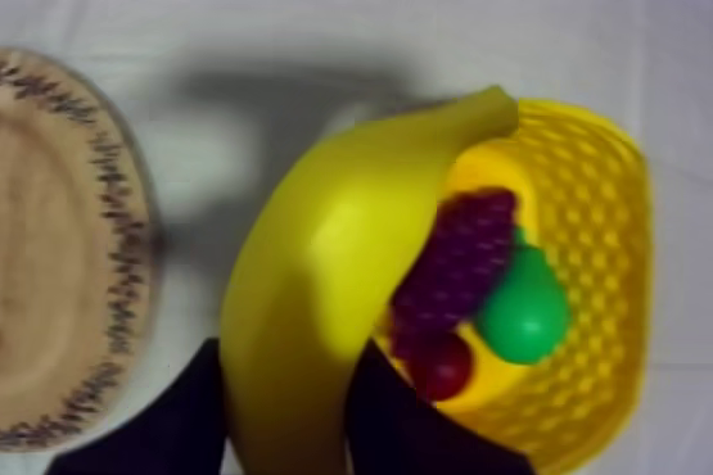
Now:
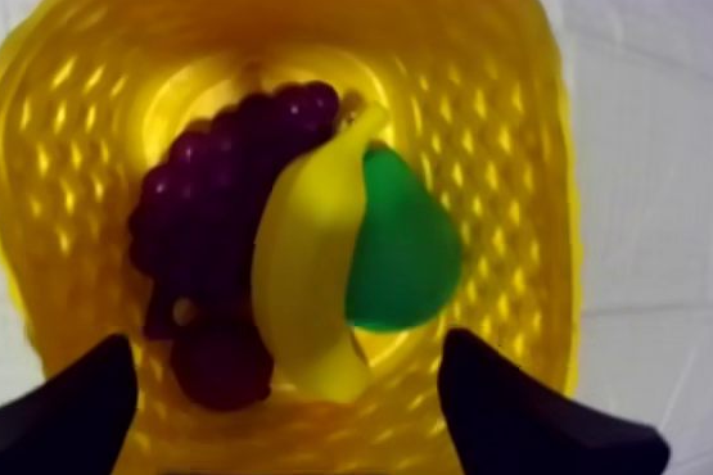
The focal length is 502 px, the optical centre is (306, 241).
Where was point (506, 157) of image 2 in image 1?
[612, 249]
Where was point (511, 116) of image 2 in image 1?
[616, 224]
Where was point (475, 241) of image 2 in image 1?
[584, 302]
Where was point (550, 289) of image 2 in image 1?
[632, 331]
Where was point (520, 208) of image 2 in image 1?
[618, 283]
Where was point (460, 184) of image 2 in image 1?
[578, 263]
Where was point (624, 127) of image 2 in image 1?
[674, 232]
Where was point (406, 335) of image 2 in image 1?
[521, 369]
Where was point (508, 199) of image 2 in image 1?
[609, 275]
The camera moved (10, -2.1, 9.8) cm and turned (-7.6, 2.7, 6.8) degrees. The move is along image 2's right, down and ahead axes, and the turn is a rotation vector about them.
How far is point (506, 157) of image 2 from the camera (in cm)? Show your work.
Match in image 1: (612, 249)
Lens distortion: too large to triangulate
Depth: about 18.0 cm
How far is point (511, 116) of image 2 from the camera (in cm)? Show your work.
Match in image 1: (616, 224)
Lens distortion: too large to triangulate
Depth: about 16.9 cm
